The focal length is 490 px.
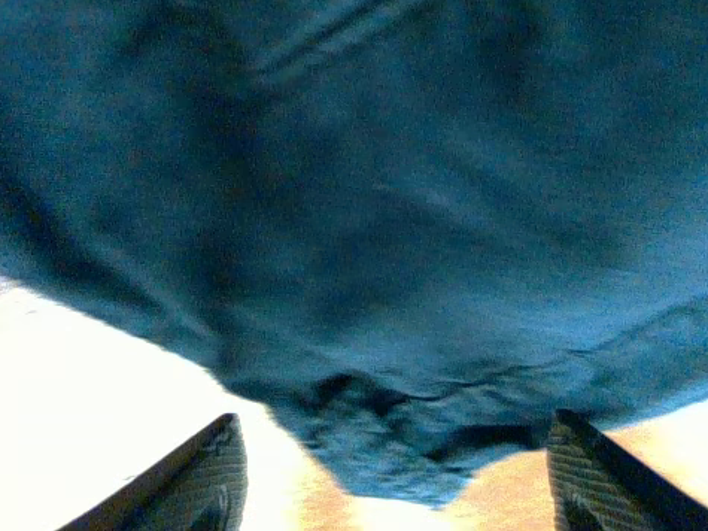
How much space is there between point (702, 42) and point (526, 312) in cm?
5.7

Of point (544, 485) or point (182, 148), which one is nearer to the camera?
point (182, 148)

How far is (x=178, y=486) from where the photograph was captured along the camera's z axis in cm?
7.0

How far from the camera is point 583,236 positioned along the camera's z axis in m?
0.090

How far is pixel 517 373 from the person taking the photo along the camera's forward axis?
118mm

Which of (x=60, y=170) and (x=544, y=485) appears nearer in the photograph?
(x=60, y=170)

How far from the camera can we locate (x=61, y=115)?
7.8 cm

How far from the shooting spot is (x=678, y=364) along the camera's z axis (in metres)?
0.120

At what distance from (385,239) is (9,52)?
0.207 feet

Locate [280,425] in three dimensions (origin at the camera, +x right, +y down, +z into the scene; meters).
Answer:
(-0.018, 0.041, 0.125)

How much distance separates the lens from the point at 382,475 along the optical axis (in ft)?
0.438

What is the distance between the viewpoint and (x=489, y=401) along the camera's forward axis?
4.86 inches

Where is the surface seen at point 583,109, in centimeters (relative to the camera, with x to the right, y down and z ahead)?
(3.8, -2.6, 7.7)

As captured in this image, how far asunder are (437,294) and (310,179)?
3.4 centimetres

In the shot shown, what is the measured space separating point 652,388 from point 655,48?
0.304 feet

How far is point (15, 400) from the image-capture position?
114mm

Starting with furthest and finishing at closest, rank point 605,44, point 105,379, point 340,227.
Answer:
point 105,379 > point 340,227 > point 605,44

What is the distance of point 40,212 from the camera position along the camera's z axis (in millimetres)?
87

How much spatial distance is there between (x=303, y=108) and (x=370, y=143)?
1.2 cm

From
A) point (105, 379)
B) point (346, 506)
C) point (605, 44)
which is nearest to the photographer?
point (605, 44)

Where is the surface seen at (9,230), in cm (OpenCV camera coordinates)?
(-5.9, -0.6, 8.8)

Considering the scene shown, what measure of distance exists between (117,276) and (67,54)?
0.039 m
